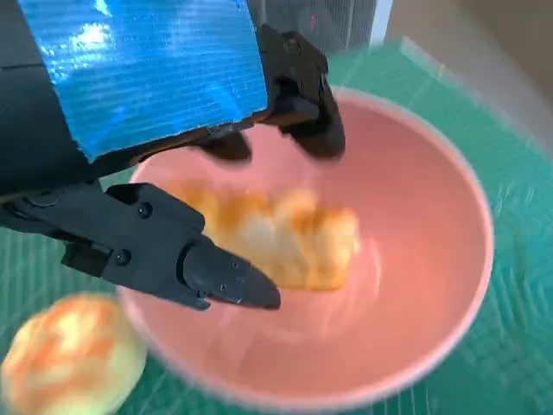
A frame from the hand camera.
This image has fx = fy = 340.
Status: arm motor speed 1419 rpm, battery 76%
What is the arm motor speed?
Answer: 1419 rpm
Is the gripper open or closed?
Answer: The gripper is open, with its fingers spread apart.
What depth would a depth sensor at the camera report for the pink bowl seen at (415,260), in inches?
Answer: 8.7 inches
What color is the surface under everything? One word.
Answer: Green
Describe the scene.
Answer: A black robotic hand with blue tape on it reaches over a pink bowl holding a golden-brown, bread-like item. A round item with orange-brown and pale yellow coloring sits to the lower left on a green surface. The image is somewhat blurry.
